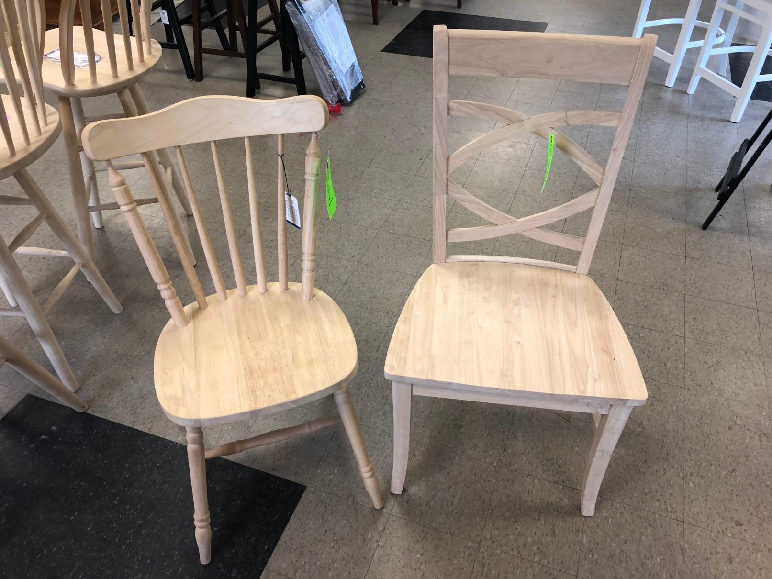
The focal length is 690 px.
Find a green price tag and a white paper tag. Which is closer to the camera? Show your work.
Green price tag: at (330, 191), depth ~ 130.1 cm
White paper tag: at (75, 58), depth ~ 166.7 cm
Compare the depths: 130.1 < 166.7
Answer: green price tag
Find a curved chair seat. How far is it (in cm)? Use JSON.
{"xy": [514, 336], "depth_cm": 126.6}
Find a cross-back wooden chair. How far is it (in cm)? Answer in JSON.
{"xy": [520, 295], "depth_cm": 134.5}
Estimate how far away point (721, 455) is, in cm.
153.2
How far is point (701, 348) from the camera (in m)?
1.751
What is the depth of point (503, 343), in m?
1.253
